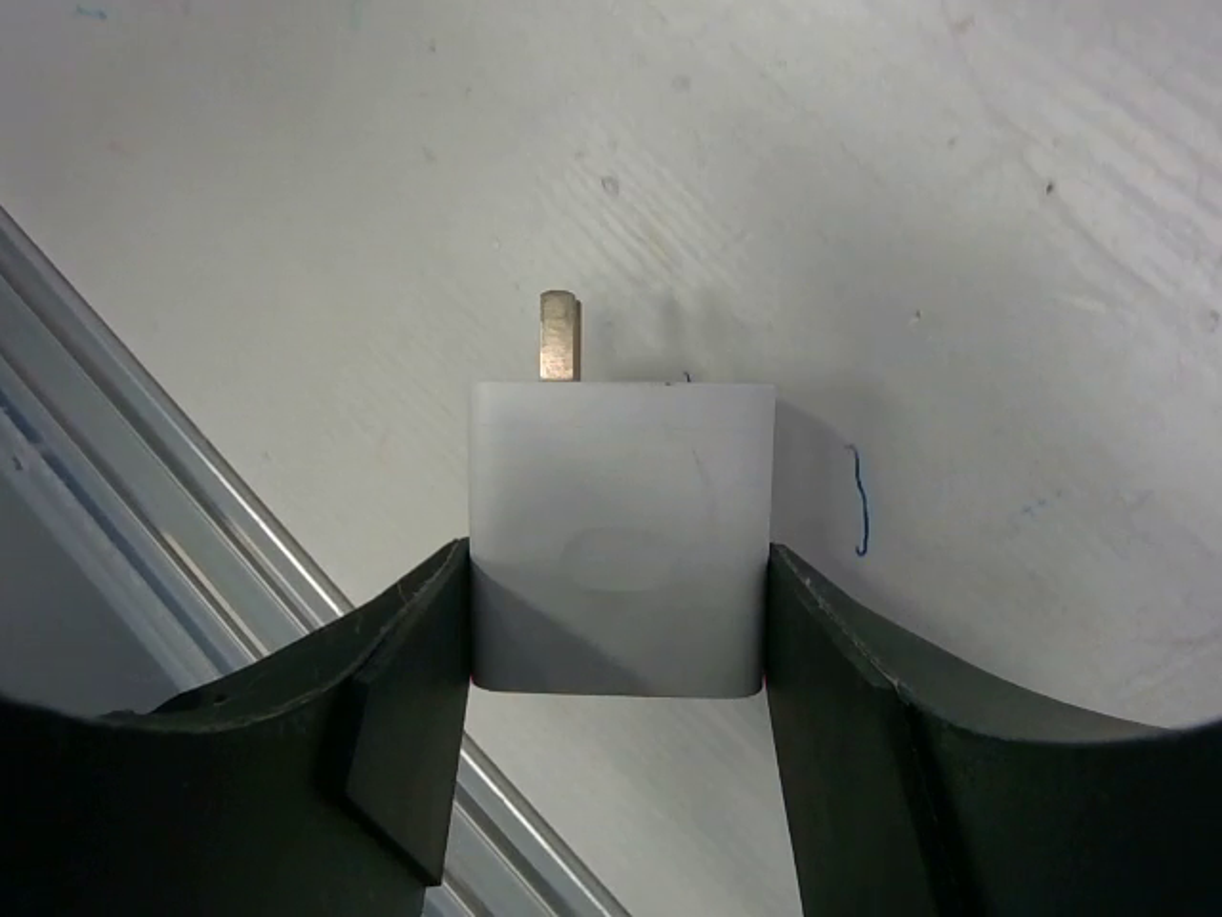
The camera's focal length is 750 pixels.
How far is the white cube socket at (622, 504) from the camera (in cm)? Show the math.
Physical size ~ 5.3 cm
Endpoints: (622, 384), (622, 694)
Apparent size = 694 - 384 = 310 px
Depth = focal length * physical size / apparent size = 750 * 5.3 / 310 = 12.8 cm
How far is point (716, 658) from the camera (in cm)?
12.8
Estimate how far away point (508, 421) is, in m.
0.126
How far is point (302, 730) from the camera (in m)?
0.069
